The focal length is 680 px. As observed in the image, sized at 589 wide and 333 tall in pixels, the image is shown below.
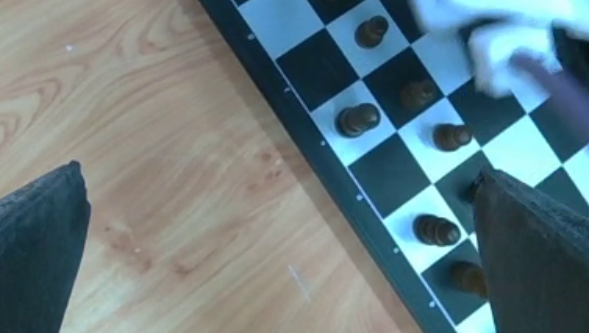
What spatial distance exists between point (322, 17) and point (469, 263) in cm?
15.9

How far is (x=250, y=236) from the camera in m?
0.39

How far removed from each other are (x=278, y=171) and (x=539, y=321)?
281 mm

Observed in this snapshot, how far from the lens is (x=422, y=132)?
382 millimetres

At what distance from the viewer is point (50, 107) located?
1.225ft

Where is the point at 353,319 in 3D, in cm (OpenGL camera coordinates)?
(3.4, -8.6, -39.4)

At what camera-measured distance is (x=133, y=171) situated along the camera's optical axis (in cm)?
37.9

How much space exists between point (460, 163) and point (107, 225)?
200mm

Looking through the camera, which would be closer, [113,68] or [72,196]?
[72,196]

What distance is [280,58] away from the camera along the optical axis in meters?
0.37

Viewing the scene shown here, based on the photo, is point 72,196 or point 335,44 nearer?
point 72,196

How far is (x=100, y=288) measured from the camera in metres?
0.37

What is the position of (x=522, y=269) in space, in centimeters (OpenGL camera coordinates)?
(4.1, -1.8, -12.3)

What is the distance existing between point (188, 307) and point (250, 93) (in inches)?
4.90

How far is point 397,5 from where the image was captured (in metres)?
0.38

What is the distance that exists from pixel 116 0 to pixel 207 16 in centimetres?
5.3

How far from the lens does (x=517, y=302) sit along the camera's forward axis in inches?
4.91

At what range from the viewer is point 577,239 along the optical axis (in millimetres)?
104

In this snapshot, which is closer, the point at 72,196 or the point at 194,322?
the point at 72,196

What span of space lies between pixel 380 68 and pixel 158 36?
12.8cm

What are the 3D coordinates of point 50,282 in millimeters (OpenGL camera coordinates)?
(-45, -21, -126)
